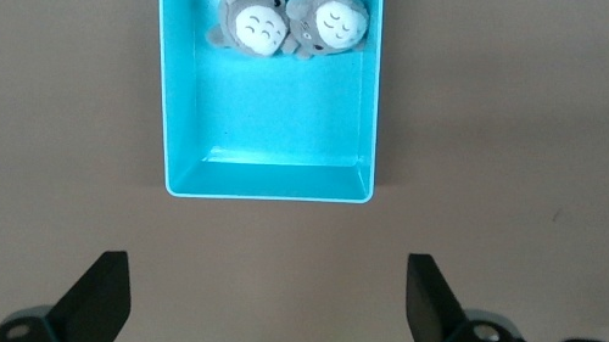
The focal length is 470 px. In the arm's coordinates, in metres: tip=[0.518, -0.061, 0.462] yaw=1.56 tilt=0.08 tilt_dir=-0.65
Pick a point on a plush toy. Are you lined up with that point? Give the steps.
Plush toy: pixel (330, 18)
Where the gripper would land: (306, 96)
Offset right in the image ≈ 0.031 m
Offset up in the image ≈ 0.098 m
Image right, in the arm's axes = (cos(yaw), sin(yaw)) = (cos(1.56), sin(1.56)) = (0.011, 1.000)
Image up, in the arm's axes = (-sin(yaw), cos(yaw)) = (-1.000, 0.011)
Move = offset right · image right + offset up · image up = 0.031 · (0.011, 1.000) + 0.098 · (-1.000, 0.011) = (-0.098, 0.032) m
Target = tip + move = (0.518, -0.061) + (-0.098, 0.032) = (0.420, -0.029) m
Length of the move = √((-0.098)² + 0.032²) = 0.103 m
Lined up (within 0.02 m)? 0.103 ≥ 0.02, so no
